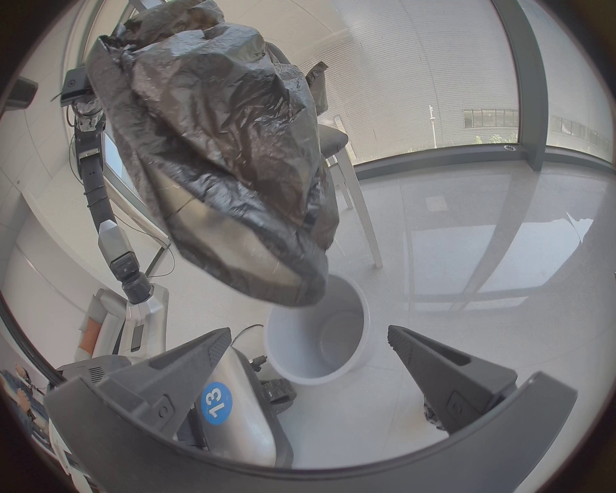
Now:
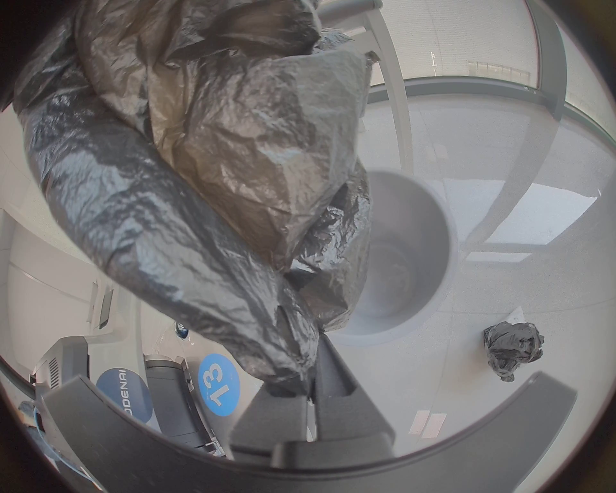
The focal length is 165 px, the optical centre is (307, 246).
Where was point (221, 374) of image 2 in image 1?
[220, 395]
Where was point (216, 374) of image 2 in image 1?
[216, 395]
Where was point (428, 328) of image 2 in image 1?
[383, 383]
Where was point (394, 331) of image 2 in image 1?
[325, 380]
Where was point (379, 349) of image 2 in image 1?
[342, 396]
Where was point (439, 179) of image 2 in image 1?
[408, 258]
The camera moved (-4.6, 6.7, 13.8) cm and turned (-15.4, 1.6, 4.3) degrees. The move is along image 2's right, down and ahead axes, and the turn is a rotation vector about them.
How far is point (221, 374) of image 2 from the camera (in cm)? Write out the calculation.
In image 1: (220, 395)
Lens distortion: too large to triangulate
Depth ≈ 19.5 cm
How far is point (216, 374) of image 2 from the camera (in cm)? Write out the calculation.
In image 1: (216, 395)
Lens distortion: too large to triangulate
Depth ≈ 19.7 cm
